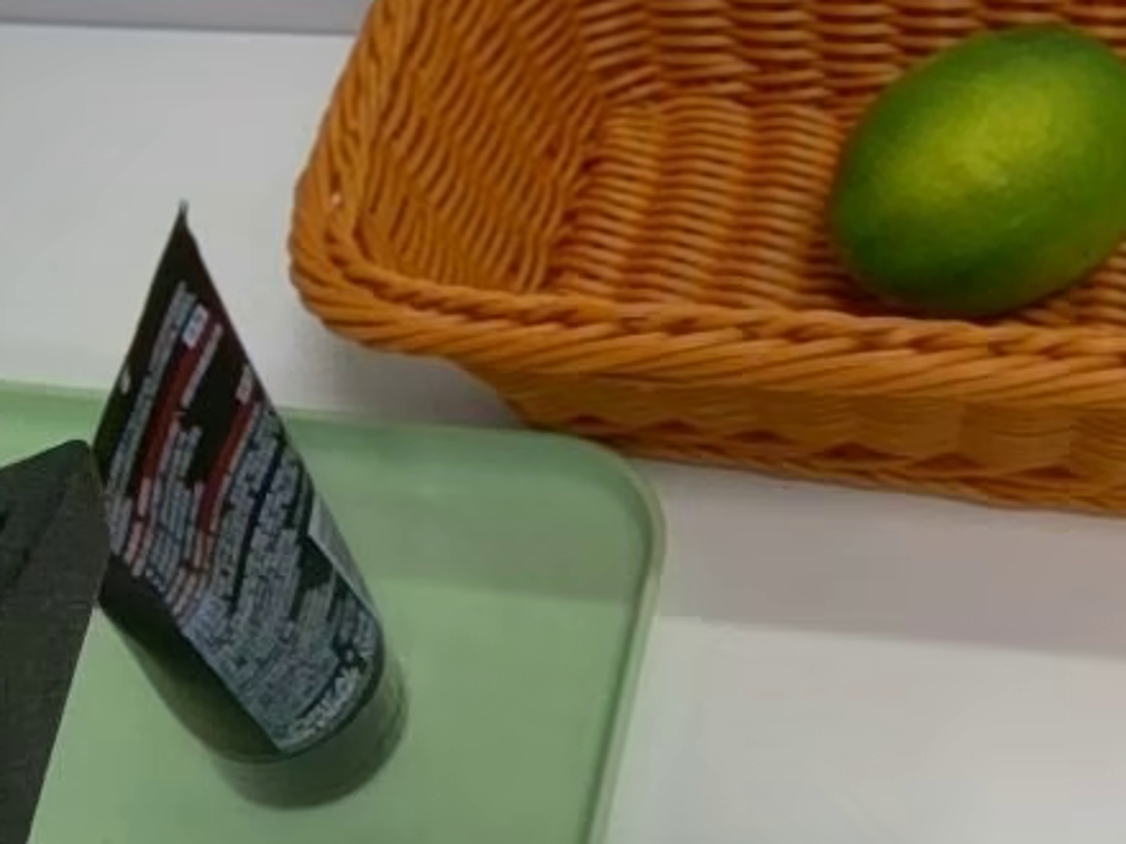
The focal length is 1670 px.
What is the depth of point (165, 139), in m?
0.52
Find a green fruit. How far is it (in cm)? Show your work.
Location: (1004, 149)
Opposite edges: (936, 54), (1054, 289)
Apparent size = sqrt((1054 - 936)^2 + (289 - 54)^2) = 263 px
Real size: about 6.3 cm
Distance = focal length * real size / apparent size = 1670 * 6.3 / 263 = 40.0 cm
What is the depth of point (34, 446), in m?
0.46
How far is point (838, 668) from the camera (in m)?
0.39
